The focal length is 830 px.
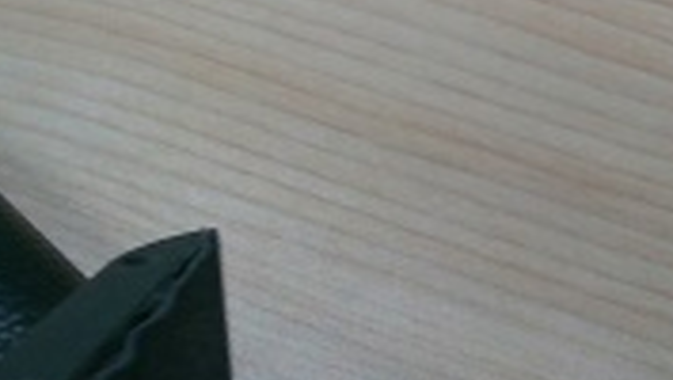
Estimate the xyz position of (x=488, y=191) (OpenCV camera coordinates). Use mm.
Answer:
(26, 0, 140)

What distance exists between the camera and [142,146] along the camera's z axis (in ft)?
0.505

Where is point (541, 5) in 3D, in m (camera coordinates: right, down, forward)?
(0.041, -0.037, 0.163)

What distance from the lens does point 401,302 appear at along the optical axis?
0.428 feet

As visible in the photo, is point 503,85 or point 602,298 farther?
point 503,85

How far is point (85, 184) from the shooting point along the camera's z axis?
5.93 inches

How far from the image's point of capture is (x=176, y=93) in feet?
0.525

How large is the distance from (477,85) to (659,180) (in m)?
0.038

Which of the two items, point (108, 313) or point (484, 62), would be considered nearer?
point (108, 313)

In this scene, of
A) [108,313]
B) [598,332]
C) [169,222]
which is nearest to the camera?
[108,313]

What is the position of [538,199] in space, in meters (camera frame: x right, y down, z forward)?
(0.035, 0.002, 0.138)

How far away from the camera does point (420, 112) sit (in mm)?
152

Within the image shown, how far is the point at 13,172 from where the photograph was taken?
154mm

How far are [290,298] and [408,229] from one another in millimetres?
22

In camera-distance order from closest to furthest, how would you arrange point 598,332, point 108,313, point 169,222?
point 108,313
point 598,332
point 169,222

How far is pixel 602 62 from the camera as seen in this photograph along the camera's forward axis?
15.4 cm

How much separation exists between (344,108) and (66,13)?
0.061 m

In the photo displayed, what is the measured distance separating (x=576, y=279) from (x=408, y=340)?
1.13 inches

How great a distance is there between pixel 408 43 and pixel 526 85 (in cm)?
2.5

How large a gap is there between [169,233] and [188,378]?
6.3 centimetres

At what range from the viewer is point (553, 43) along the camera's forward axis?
6.19 inches

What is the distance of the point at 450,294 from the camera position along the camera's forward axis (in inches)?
5.13

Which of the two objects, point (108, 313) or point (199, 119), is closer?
point (108, 313)
